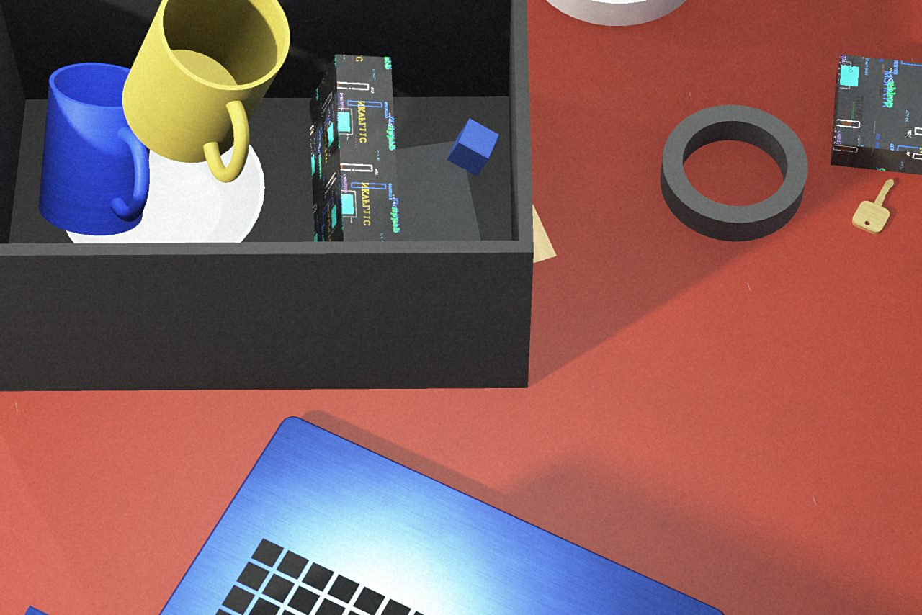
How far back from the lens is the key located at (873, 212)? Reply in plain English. Its depth is about 1.67 m.
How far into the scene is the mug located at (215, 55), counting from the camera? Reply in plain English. Maybe 1.58 m.
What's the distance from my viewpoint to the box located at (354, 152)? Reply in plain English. 1.56 m from the camera.
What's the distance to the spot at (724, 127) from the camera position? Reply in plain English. Roughly 1.69 m.
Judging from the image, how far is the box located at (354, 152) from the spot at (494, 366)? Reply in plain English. Around 0.17 m.
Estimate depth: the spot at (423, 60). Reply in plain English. It's 1.69 m away.
